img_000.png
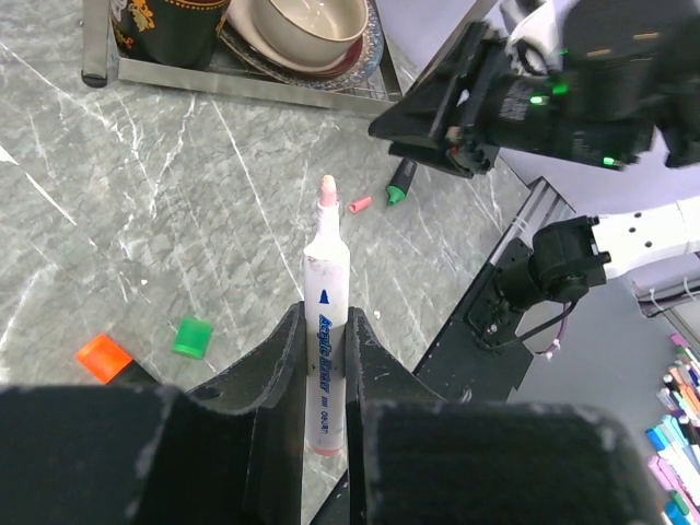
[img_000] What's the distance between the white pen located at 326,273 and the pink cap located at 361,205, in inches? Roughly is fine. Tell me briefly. Roughly 17 inches.
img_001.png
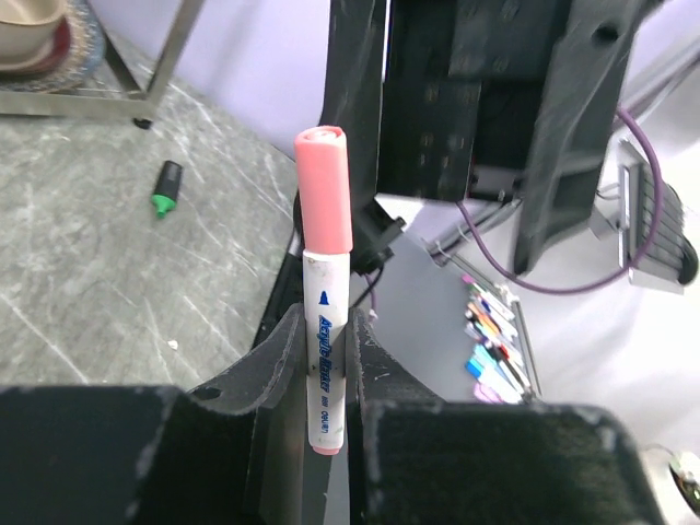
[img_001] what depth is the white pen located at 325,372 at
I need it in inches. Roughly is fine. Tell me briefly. Roughly 5 inches.
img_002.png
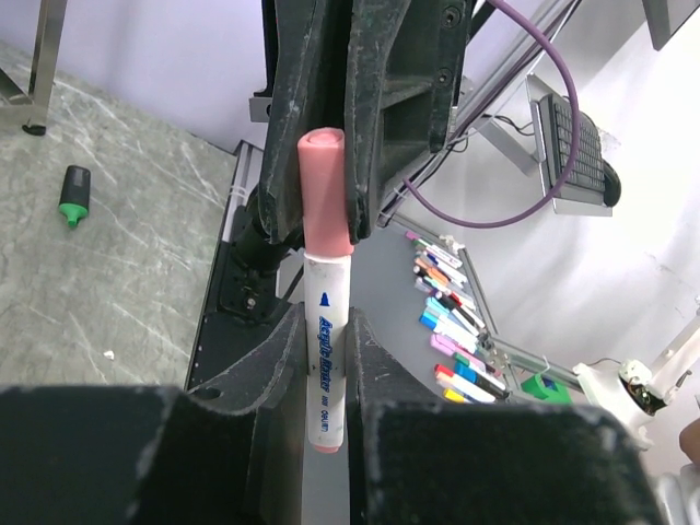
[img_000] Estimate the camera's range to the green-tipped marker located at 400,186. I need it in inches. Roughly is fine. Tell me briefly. Maybe 22 inches.
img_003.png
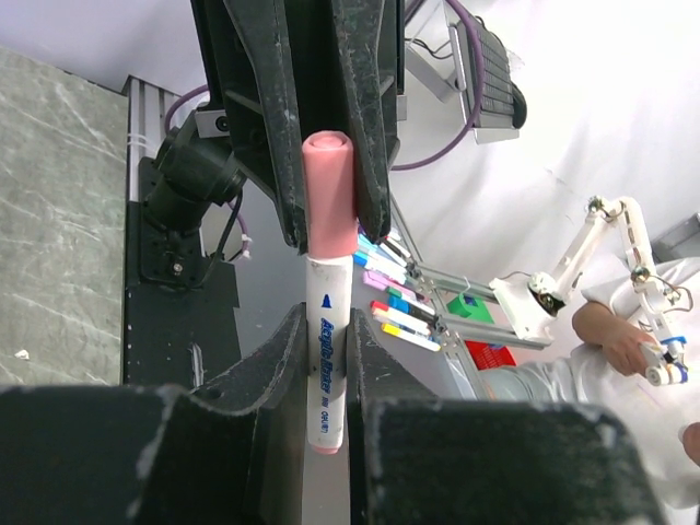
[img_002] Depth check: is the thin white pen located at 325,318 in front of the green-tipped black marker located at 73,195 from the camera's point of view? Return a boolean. true
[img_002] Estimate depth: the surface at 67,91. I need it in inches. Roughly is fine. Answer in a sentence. I'd say 23 inches.
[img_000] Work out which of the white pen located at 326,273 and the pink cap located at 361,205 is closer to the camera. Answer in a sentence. That's the white pen.
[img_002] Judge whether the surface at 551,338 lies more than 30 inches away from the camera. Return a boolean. true
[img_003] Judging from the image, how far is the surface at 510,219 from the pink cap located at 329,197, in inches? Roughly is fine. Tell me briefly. ~58 inches
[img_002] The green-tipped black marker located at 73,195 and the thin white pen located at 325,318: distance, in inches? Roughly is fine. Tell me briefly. Roughly 18 inches.
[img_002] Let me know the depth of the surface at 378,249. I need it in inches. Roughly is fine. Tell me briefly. Looks like 31 inches.
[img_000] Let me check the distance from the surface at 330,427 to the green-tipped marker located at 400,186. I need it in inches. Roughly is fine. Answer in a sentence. I get 18 inches.
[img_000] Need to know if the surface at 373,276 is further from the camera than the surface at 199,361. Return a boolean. true
